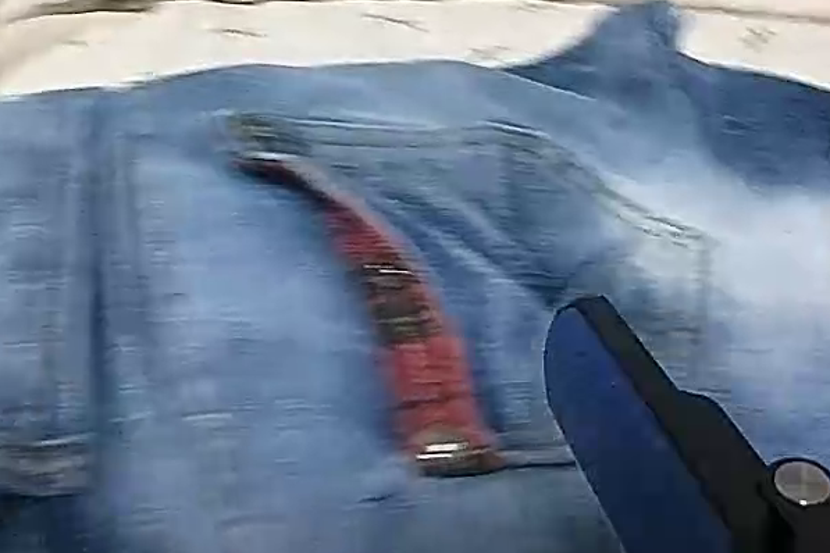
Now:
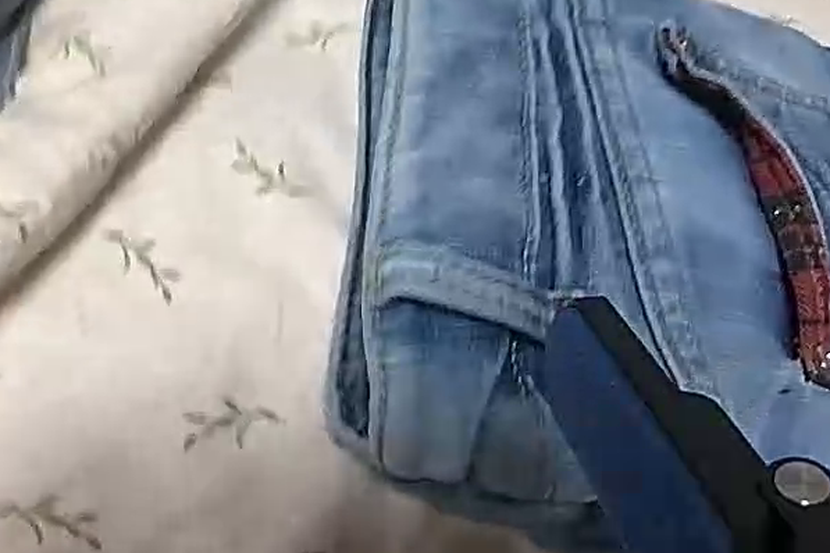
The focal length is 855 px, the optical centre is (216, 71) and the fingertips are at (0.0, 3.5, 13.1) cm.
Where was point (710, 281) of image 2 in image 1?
[268, 388]
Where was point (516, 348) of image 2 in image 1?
out of view
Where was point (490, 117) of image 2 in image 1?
[3, 271]
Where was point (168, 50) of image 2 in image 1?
out of view
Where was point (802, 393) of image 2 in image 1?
[411, 495]
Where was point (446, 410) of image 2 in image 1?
out of view
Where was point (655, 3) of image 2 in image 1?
[227, 93]
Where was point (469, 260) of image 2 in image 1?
out of view
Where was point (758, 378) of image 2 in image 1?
[338, 490]
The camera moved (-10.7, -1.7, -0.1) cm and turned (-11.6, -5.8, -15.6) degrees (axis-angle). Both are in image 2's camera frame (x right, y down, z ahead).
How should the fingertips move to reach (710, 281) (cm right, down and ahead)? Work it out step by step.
Same point in image 1: (268, 388)
Lens distortion: too large to triangulate
Estimated depth ≈ 18.1 cm
Right of the camera ≈ 12.2 cm
Down from the camera ≈ 5.2 cm
Offset = (right, down, depth) - fingertips = (12.2, 5.2, 18.1) - (0.0, 3.5, 13.1) = (12.2, 1.7, 5.0) cm
Between the fingers? no
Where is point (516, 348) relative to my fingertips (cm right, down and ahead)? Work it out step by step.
Same point in image 1: out of view, so can't triangulate
Estimated depth ≈ 16.5 cm
Right of the camera ≈ 6.3 cm
Down from the camera ≈ 5.8 cm
Offset = (right, down, depth) - fingertips = (6.3, 5.8, 16.5) - (0.0, 3.5, 13.1) = (6.3, 2.3, 3.4) cm
Between the fingers? no
